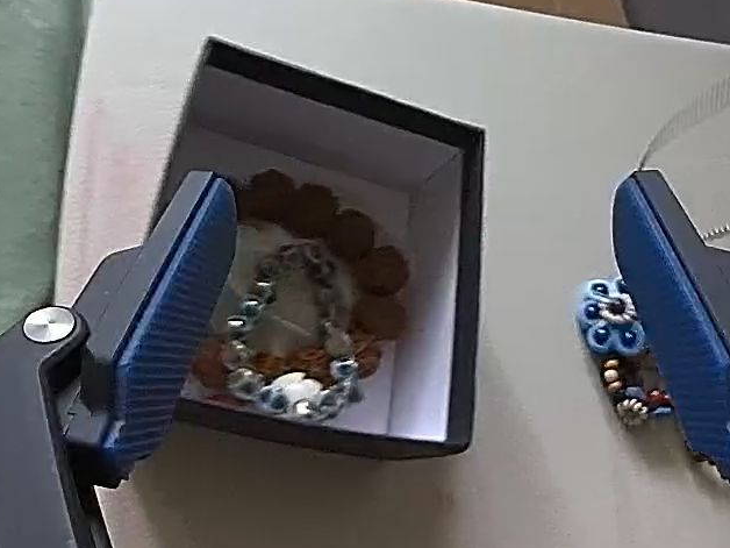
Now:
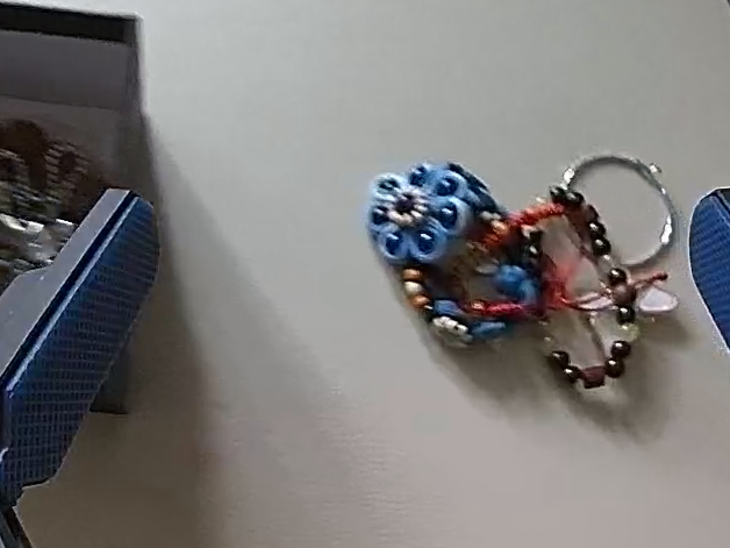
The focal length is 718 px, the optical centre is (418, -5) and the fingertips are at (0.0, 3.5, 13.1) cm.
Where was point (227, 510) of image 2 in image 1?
[456, 546]
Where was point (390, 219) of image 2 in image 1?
[602, 316]
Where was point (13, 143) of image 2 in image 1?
[308, 209]
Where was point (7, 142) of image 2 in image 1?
[301, 206]
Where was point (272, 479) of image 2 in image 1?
[494, 519]
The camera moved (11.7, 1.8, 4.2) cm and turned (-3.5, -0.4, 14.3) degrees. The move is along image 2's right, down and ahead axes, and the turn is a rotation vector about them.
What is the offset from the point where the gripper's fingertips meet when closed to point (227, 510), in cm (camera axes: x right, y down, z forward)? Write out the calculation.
Match in image 1: (456, 546)
Lens distortion: too large to triangulate
Estimated depth ≈ 16.6 cm
Right of the camera ≈ -5.6 cm
Down from the camera ≈ 15.2 cm
From the fingertips = (right, down, depth) - fingertips = (-5.6, 15.2, 16.6) - (0.0, 3.5, 13.1) = (-5.6, 11.7, 3.5) cm
Between the fingers? no
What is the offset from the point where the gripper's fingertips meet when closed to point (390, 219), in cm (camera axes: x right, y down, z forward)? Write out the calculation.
Match in image 1: (602, 316)
Lens distortion: too large to triangulate
Estimated depth ≈ 23.5 cm
Right of the camera ≈ -0.9 cm
Down from the camera ≈ 7.6 cm
From the fingertips = (right, down, depth) - fingertips = (-0.9, 7.6, 23.5) - (0.0, 3.5, 13.1) = (-0.9, 4.1, 10.4) cm
Between the fingers? no
